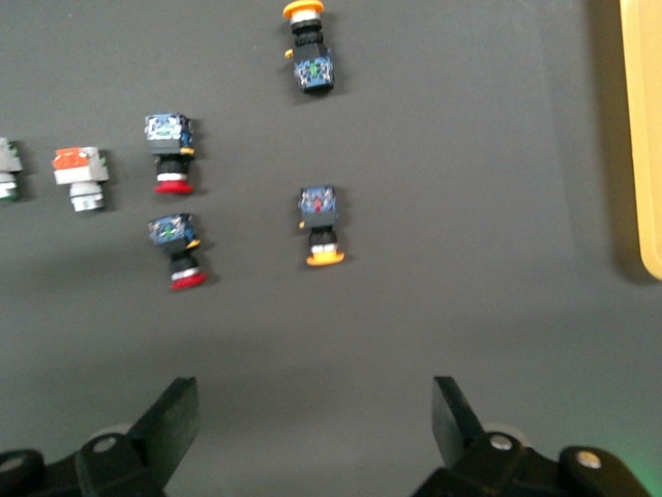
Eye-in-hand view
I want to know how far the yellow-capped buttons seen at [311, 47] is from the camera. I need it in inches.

14.6 inches

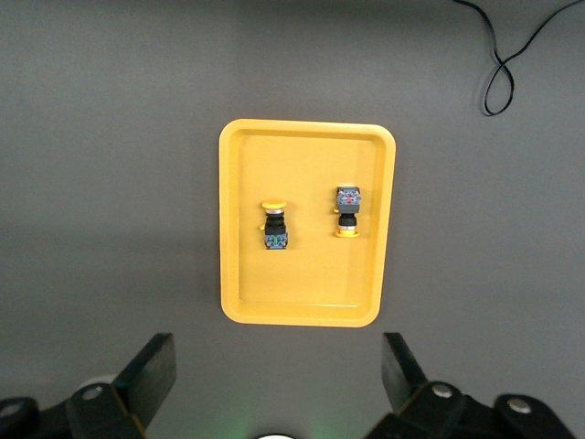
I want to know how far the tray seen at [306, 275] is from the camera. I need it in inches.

24.0 inches

